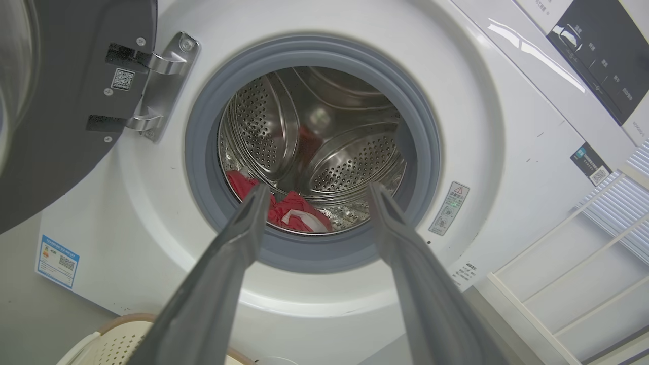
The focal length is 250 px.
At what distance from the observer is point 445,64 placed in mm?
274

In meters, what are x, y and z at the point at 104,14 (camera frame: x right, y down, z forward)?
(-0.176, -0.130, 0.190)

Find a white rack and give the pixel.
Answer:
[573,284]

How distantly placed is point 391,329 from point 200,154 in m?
0.424

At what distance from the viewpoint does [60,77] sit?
0.642 ft

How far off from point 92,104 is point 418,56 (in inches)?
13.16

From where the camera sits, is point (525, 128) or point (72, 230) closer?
point (525, 128)

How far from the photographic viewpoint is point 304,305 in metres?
0.435

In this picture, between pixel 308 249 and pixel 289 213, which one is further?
pixel 289 213

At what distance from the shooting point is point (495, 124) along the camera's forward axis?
288 millimetres

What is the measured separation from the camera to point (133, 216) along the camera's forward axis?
358 millimetres

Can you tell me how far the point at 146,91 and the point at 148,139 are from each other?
6.4cm

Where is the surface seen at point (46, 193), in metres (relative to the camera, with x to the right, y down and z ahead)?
(-0.297, 0.020, 0.253)

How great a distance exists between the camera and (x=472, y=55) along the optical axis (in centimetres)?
26.1

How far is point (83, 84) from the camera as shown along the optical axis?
0.696 feet

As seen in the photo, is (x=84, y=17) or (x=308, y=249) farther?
(x=308, y=249)

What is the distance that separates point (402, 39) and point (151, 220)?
1.382ft

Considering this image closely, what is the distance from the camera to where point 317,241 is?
455 millimetres
